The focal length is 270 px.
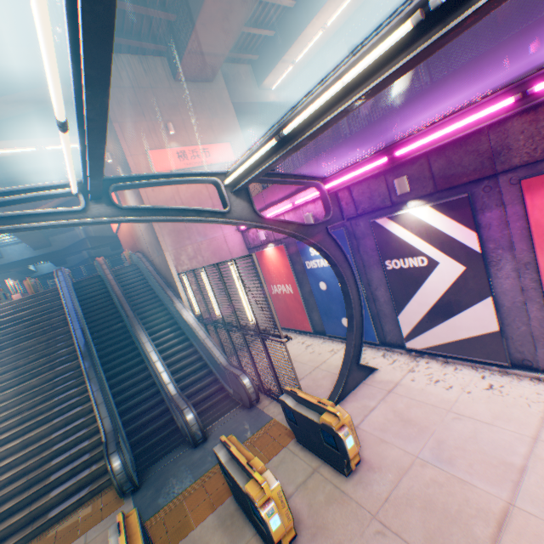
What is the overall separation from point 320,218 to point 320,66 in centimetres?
2893

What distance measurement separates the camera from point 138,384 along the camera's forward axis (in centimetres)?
1046

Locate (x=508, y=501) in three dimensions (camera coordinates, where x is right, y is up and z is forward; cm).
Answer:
(374, -362, 430)

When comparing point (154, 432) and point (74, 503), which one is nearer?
point (74, 503)

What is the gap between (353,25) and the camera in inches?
644

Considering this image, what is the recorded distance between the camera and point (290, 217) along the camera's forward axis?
11352mm

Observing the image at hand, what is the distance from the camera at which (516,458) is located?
485 centimetres

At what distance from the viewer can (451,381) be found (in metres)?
7.17

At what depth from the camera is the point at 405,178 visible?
718cm

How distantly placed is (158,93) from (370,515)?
1698cm

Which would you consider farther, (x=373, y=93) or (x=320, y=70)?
(x=320, y=70)

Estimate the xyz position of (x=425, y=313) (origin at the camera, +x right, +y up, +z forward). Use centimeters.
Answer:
(449, -121, 796)

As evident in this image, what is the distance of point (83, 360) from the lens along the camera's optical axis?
9.87 metres

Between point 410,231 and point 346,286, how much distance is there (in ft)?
7.58

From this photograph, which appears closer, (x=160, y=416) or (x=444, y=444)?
(x=444, y=444)

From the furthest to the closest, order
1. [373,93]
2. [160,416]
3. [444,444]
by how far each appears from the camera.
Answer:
[160,416] > [444,444] > [373,93]

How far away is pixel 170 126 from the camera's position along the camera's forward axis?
12.9m

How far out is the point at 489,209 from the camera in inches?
238

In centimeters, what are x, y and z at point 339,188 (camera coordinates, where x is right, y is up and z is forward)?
(191, 236, 767)

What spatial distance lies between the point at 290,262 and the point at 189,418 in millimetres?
7206

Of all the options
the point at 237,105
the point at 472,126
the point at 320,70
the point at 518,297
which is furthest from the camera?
the point at 320,70

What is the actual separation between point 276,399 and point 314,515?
382 cm

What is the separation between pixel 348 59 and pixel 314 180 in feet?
109
